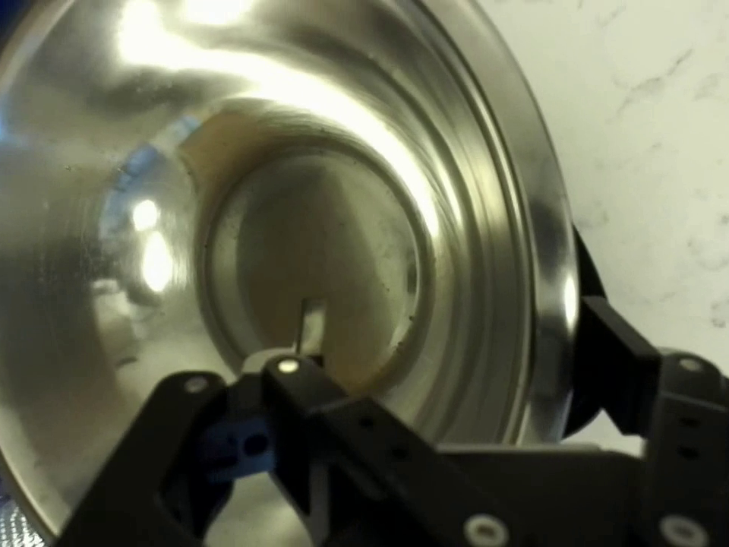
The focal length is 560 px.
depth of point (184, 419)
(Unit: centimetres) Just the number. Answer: 10.0
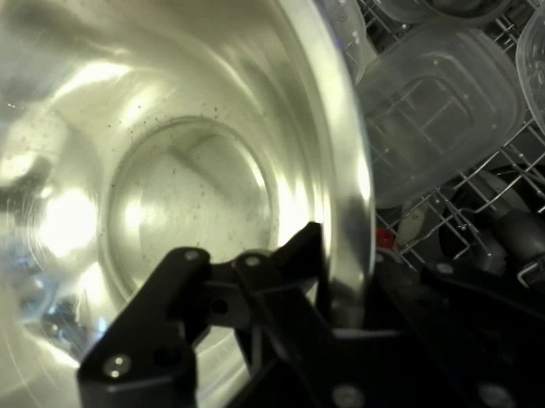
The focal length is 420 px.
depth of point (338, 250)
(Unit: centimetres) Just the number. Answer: 11.3
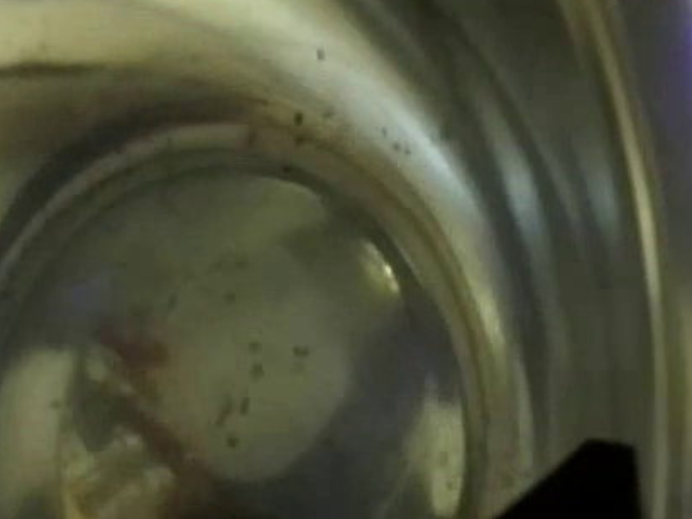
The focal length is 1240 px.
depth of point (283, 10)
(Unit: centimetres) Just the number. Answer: 20.6
